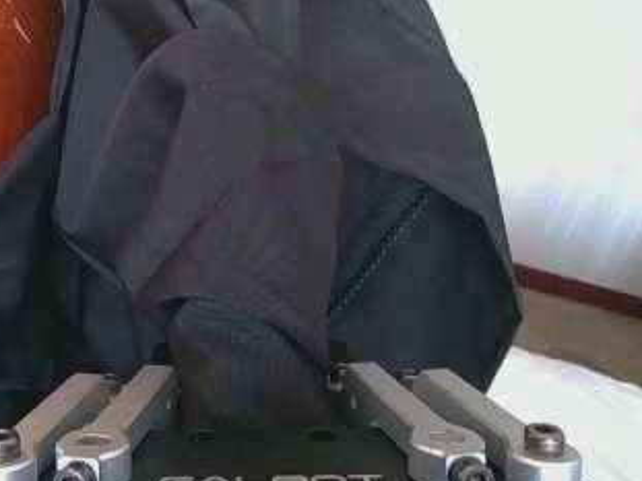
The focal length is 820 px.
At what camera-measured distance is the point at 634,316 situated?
3925 mm

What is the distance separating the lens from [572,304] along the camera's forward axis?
12.615ft

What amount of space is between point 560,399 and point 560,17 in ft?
7.406

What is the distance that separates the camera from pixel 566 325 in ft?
11.839

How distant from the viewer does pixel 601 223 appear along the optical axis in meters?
3.744

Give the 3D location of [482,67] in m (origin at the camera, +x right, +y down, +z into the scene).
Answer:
(0.651, -0.714, 3.409)

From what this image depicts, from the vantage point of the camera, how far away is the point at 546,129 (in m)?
3.550

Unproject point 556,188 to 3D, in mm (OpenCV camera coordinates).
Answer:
(997, -229, 3665)

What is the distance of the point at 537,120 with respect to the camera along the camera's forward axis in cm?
353.4

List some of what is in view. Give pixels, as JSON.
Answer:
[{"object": "black fabric", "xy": [240, 122]}]

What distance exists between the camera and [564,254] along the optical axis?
378.9 cm

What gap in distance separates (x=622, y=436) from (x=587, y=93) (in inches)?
90.72

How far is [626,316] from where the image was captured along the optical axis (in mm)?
3924
